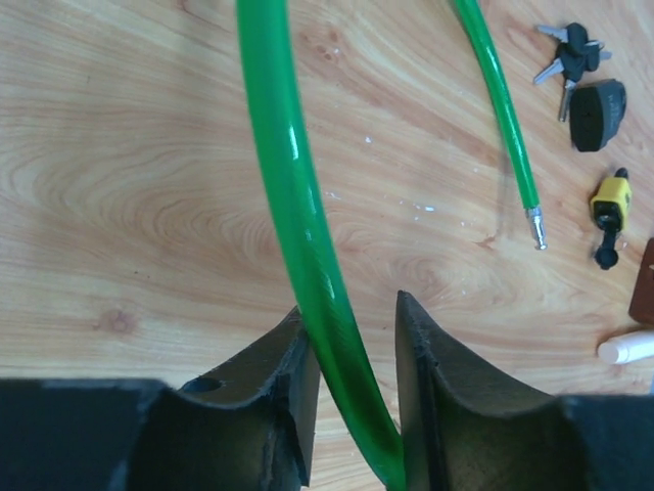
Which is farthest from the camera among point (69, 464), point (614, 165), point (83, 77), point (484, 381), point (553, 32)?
point (614, 165)

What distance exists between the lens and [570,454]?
0.102 feet

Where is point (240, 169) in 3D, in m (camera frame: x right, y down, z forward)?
(-0.042, -0.037, 0.220)

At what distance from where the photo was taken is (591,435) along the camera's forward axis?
0.031 m

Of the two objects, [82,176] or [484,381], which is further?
[82,176]

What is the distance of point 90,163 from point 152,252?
0.145 ft

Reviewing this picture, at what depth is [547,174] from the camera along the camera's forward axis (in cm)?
37.4

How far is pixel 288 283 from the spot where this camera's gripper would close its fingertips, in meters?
0.101

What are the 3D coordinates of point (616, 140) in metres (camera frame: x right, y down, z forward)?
(0.306, -0.111, 0.441)

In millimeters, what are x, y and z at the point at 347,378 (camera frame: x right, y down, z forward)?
(5, 32, 104)

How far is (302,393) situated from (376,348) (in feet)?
0.682

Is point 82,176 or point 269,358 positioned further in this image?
point 82,176

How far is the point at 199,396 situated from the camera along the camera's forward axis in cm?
6.8

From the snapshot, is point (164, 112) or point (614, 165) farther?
point (614, 165)

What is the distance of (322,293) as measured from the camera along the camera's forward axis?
0.098m

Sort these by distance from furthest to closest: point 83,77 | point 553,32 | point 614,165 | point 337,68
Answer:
point 614,165, point 553,32, point 337,68, point 83,77

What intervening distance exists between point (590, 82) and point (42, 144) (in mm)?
424

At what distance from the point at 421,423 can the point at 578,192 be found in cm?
41.2

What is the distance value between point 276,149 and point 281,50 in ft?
0.069

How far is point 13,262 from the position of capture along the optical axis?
6.96 inches

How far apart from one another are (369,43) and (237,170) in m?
0.107

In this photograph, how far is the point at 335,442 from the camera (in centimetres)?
28.4

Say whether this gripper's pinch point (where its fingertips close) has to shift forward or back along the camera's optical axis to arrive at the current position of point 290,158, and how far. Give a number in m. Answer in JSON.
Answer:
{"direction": "back", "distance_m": 0.056}

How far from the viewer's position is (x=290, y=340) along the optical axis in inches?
3.96

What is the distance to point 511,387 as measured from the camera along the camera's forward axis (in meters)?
0.073

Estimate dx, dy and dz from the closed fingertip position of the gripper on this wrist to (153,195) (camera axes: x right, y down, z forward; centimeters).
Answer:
(-8.7, -4.0, 5.2)

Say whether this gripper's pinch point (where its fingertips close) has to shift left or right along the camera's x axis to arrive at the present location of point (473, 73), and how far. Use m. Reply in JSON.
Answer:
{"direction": "right", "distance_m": 0.091}
